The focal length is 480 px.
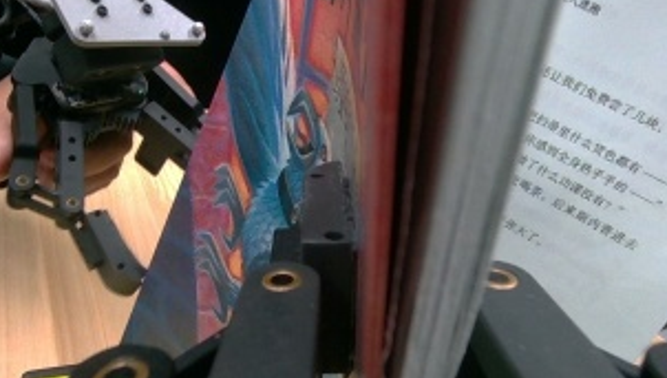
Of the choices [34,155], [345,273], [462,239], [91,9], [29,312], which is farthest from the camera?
[29,312]

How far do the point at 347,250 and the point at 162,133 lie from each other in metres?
0.222

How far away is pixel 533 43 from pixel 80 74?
0.733 ft

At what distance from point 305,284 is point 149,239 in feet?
1.205

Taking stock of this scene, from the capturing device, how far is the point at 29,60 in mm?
224

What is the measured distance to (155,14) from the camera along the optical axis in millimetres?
218

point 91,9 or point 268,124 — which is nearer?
point 268,124

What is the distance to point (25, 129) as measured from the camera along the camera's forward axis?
216mm

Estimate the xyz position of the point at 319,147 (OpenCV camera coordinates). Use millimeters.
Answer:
(-3, -9, 103)

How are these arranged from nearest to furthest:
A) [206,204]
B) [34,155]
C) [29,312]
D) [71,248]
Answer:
[206,204]
[34,155]
[29,312]
[71,248]

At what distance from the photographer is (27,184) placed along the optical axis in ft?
0.705

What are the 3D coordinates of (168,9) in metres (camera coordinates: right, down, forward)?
(-0.079, -0.086, 0.223)

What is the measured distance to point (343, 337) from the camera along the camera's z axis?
0.254 feet

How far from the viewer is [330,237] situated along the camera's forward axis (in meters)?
0.078

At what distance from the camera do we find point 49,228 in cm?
37.8

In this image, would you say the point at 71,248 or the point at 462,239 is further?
the point at 71,248

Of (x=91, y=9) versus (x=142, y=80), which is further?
(x=142, y=80)

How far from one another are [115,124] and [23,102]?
4.5cm

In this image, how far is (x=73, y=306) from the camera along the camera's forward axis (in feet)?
1.065

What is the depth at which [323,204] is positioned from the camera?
0.086 meters

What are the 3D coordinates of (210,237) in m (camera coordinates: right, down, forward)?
(-0.041, 0.016, 0.162)

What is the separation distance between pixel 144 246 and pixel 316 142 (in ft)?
1.090

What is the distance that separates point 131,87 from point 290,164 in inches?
6.44
